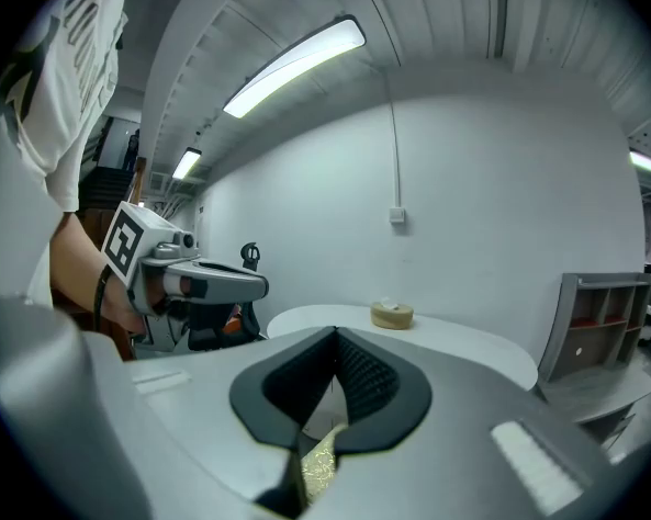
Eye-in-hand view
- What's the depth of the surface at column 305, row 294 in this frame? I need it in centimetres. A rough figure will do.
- 137 cm
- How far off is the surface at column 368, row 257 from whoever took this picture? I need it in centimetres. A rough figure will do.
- 104 cm
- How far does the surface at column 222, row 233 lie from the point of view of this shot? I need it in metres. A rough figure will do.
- 2.25 m
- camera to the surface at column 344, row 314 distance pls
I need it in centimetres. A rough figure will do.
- 97 cm
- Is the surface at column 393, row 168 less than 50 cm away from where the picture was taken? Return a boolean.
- false
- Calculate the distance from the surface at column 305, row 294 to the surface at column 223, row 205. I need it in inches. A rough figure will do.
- 78 in
